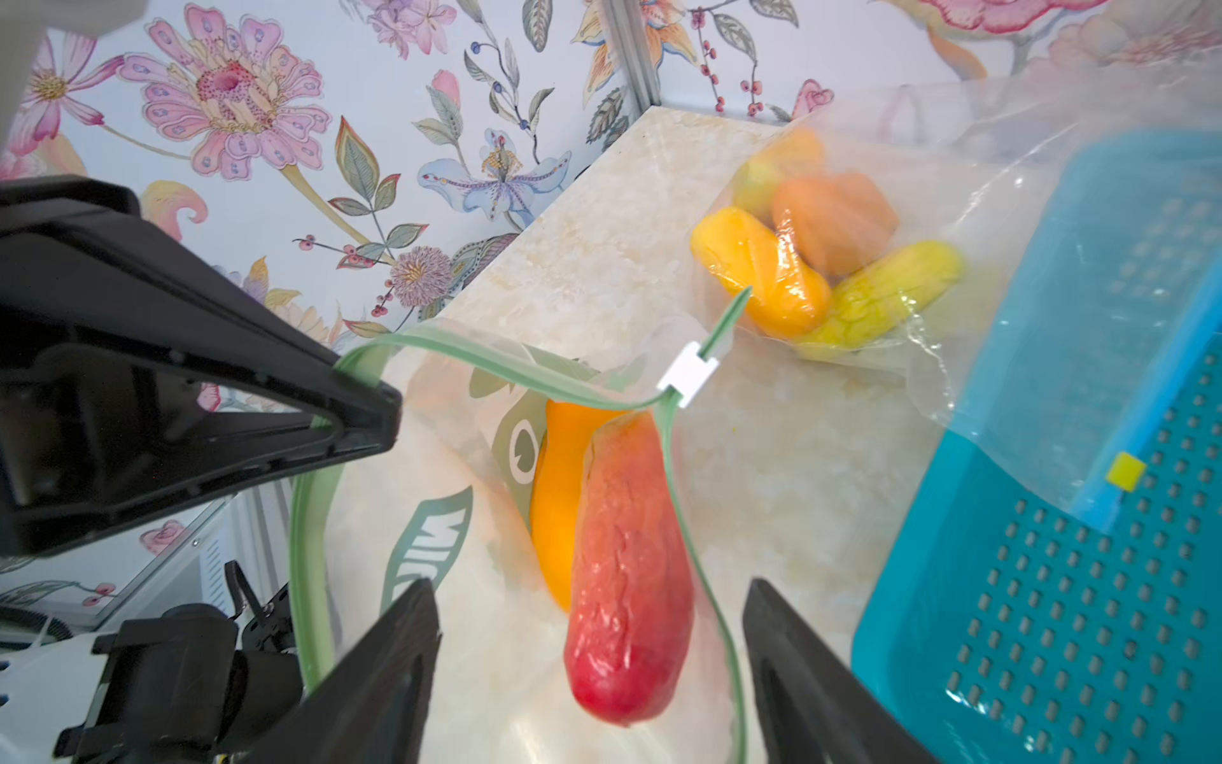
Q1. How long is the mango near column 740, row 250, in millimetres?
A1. Around 110 mm, longest side.

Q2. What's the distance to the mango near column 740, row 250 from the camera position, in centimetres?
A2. 29.4 cm, roughly.

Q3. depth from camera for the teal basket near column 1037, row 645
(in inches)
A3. That's 9.0 in.

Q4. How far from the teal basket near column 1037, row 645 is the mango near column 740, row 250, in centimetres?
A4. Roughly 26.2 cm.

